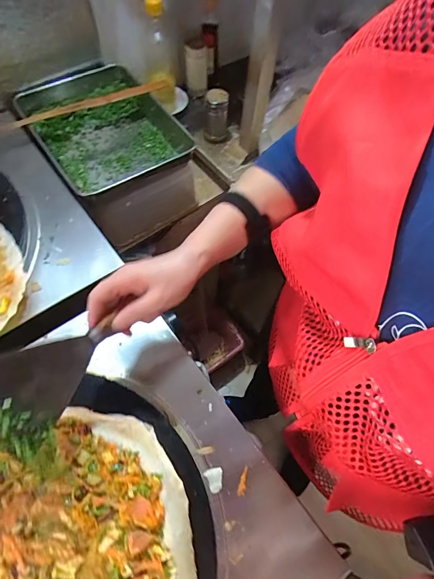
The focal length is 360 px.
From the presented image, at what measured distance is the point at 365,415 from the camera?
0.933ft

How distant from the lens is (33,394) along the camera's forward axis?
353 millimetres

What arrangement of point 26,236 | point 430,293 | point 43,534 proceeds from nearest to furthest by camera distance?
point 430,293, point 43,534, point 26,236

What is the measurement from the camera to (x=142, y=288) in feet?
1.271

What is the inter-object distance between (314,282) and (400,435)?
0.131 metres

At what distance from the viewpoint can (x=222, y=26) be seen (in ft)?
2.581

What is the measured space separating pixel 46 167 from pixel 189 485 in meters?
0.556

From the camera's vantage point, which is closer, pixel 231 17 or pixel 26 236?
pixel 26 236

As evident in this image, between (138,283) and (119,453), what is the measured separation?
0.194m

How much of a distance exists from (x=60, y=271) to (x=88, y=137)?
13.49 inches

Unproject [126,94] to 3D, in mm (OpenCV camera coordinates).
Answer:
(-174, -376, 692)

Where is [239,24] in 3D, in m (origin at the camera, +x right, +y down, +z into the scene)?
(0.051, -0.592, 0.800)

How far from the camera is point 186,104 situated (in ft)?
2.786

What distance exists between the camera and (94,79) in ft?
2.466

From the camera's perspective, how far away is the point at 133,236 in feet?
2.343

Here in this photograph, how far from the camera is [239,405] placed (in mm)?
1189

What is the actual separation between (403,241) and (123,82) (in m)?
0.794

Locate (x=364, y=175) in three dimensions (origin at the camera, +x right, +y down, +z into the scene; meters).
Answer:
(0.103, -0.079, 0.249)

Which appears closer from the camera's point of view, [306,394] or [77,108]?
[306,394]

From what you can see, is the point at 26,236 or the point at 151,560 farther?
the point at 26,236

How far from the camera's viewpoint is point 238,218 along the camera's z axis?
16.10 inches

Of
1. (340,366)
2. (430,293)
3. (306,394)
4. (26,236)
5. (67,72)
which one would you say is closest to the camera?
(430,293)

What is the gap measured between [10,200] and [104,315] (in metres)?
0.319
